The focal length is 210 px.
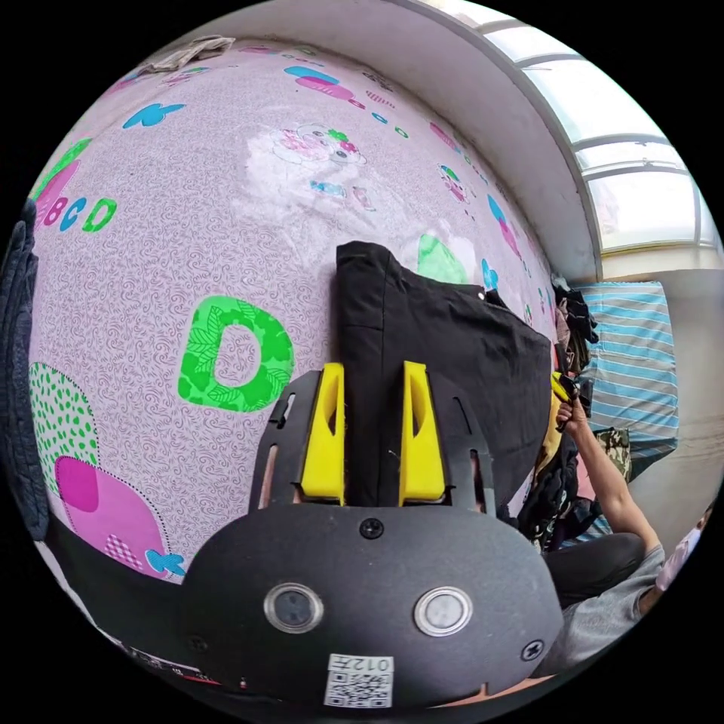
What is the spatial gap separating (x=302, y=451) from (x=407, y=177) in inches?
16.47

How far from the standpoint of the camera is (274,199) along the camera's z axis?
159 millimetres

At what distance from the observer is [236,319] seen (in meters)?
0.146

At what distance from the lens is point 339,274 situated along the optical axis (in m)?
0.179

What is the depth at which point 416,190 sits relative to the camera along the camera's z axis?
0.282 meters

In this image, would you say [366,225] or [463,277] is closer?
[366,225]

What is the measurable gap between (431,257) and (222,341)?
28.4 centimetres

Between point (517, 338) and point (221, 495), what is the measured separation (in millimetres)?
437

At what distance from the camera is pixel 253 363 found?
15.2cm

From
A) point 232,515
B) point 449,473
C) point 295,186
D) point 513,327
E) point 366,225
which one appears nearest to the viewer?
point 449,473

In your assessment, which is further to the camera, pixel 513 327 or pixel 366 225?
pixel 513 327

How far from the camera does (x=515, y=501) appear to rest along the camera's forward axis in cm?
49.4

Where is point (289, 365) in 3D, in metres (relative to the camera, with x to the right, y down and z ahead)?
(-0.062, -0.001, 0.167)

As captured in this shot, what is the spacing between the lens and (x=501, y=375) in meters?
0.290

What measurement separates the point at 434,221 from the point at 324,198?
20.3 cm

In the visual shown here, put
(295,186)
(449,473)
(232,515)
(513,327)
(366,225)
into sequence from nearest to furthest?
(449,473) < (232,515) < (295,186) < (366,225) < (513,327)

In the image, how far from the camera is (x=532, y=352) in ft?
1.142

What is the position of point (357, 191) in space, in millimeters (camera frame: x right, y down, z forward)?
(-10, -218, 212)

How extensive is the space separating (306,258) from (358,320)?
0.079 m

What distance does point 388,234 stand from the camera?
23.6 centimetres

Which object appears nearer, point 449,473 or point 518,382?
point 449,473

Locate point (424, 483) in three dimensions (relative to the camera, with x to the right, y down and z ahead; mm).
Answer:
(20, 39, 62)

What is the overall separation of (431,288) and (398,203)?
0.157 metres
